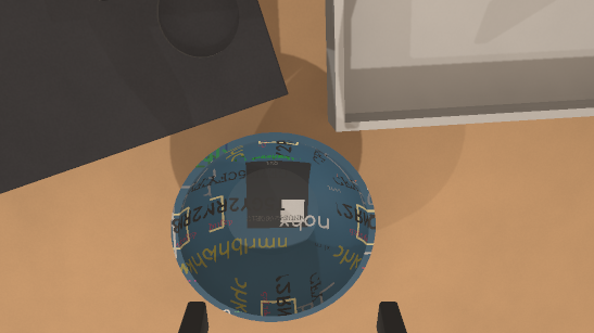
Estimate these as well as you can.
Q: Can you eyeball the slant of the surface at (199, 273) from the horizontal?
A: 69 deg
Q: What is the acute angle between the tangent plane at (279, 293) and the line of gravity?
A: 35 deg
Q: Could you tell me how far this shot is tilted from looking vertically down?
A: 16 deg
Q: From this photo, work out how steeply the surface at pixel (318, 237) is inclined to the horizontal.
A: 42 deg
